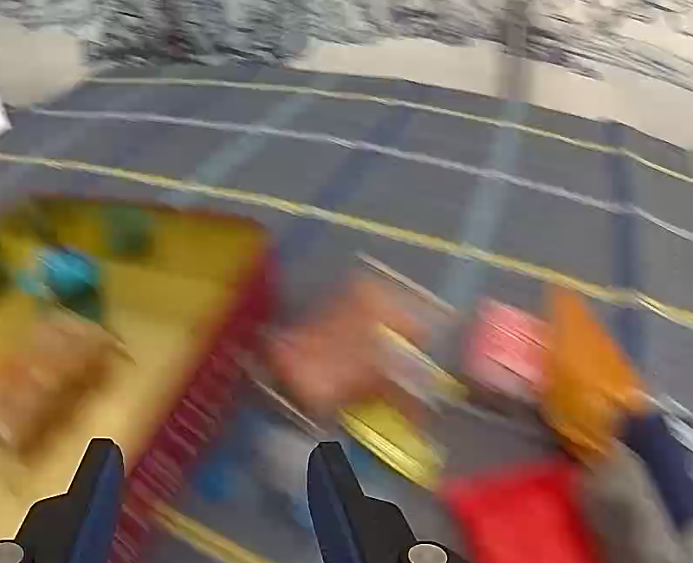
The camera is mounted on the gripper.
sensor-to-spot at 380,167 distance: 40.6 centimetres
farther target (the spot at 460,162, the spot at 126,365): the spot at 460,162
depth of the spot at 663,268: 31.8 centimetres
